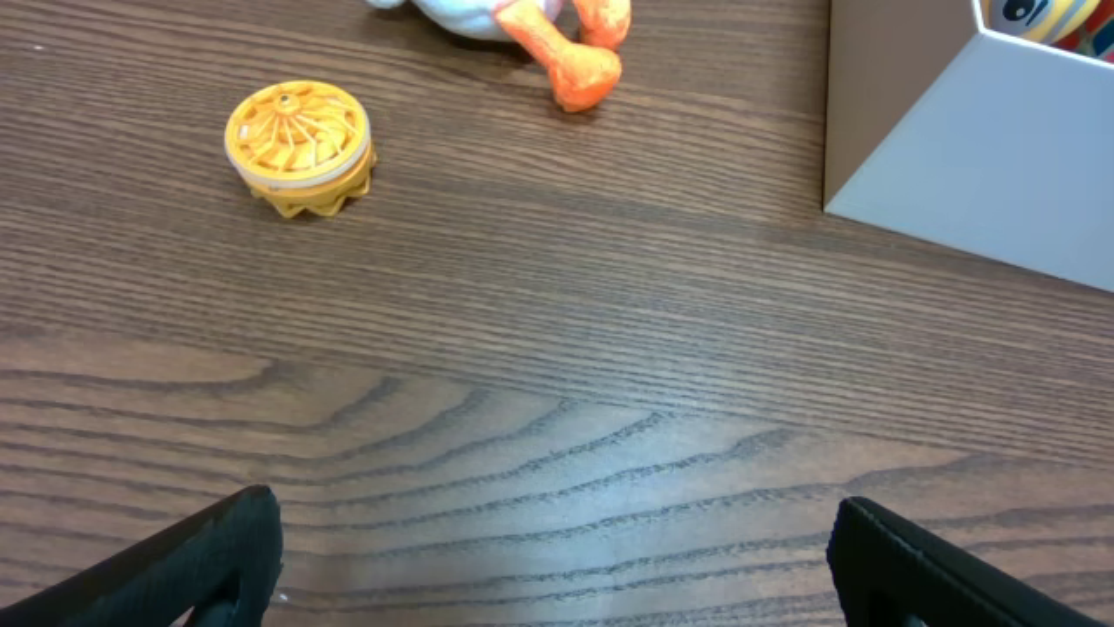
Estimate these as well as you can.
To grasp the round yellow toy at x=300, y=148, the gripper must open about 51 millimetres.
